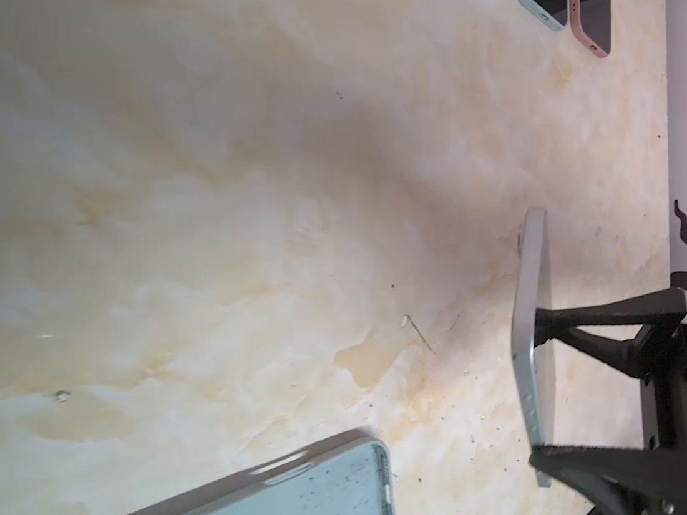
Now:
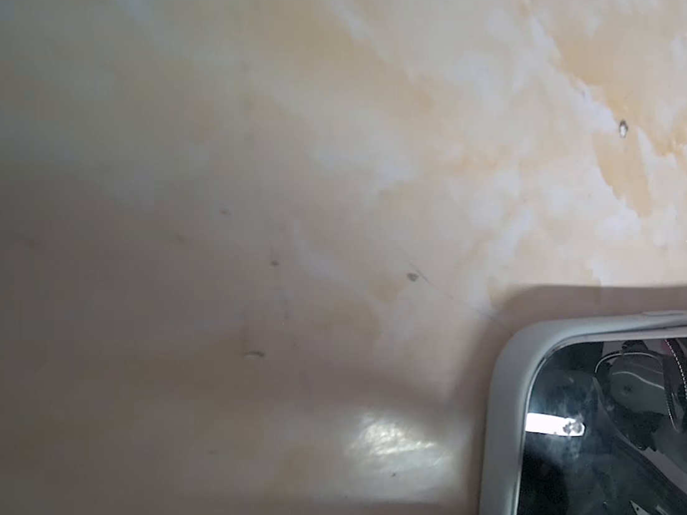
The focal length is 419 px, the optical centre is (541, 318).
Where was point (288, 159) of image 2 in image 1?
out of view
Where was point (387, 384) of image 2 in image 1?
out of view
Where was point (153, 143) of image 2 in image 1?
out of view
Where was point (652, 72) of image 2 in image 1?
[88, 343]
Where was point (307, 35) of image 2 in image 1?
out of view
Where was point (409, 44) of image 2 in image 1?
out of view
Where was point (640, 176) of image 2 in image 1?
[108, 413]
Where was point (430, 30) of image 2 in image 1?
out of view
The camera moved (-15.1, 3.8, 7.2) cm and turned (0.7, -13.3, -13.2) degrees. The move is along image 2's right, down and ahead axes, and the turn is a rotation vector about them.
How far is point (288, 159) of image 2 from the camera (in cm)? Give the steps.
In image 1: out of view, so can't triangulate
Depth by eye ≈ 6.2 cm
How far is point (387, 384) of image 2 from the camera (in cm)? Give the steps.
In image 1: out of view, so can't triangulate
Depth by eye ≈ 7.9 cm
